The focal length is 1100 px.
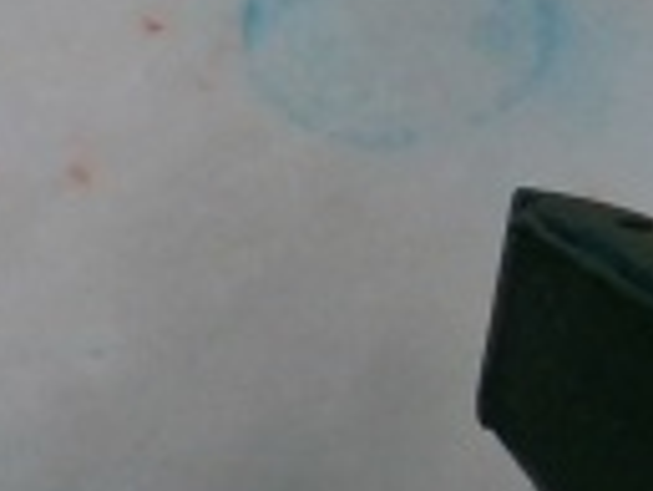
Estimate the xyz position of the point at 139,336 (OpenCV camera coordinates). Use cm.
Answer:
(-2.6, 1.2, 14.9)

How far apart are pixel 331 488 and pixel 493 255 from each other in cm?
3.9

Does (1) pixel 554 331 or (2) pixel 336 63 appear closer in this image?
(1) pixel 554 331

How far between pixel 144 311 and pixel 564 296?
0.220 ft

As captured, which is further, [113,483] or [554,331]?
[113,483]

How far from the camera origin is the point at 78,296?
5.99 inches

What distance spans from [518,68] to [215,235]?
50mm

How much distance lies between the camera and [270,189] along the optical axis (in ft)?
0.526

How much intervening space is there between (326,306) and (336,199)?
1.7cm

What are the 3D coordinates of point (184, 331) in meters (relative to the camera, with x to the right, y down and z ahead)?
(-0.019, 0.012, 0.149)

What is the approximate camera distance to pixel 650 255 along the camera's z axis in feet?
0.319

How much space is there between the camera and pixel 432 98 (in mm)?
168

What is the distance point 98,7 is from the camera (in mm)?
180

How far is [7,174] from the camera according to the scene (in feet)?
0.535

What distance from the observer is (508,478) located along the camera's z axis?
0.138m

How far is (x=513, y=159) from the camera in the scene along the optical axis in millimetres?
162

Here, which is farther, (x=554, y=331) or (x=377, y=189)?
(x=377, y=189)

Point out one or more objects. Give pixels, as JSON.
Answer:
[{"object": "blue ring", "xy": [392, 17]}]
